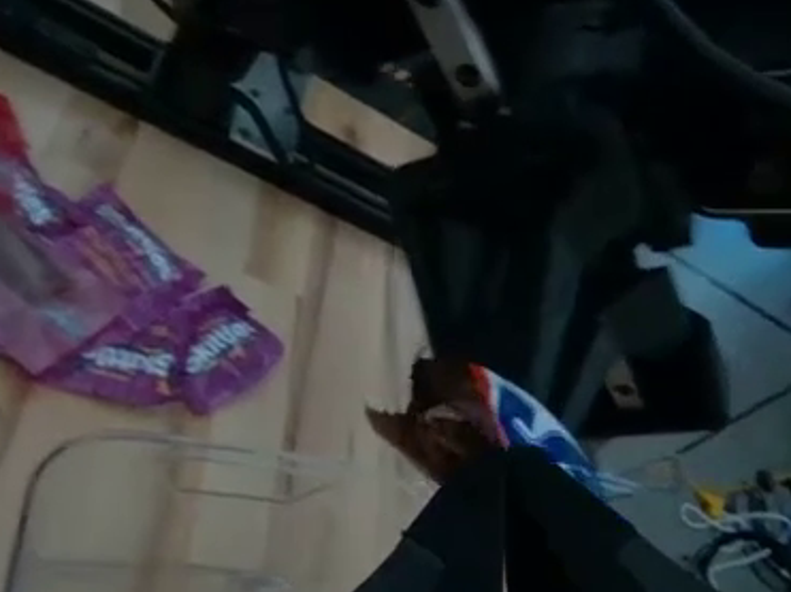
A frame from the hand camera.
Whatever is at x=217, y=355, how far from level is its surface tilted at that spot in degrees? 9°.
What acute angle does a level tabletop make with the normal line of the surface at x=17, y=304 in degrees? 85°.
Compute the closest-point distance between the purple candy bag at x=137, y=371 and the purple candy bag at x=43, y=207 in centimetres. 7.0 cm.
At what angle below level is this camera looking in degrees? 38°.
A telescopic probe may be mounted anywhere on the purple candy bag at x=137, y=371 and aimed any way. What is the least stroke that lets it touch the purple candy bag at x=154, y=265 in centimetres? 3.0 cm.
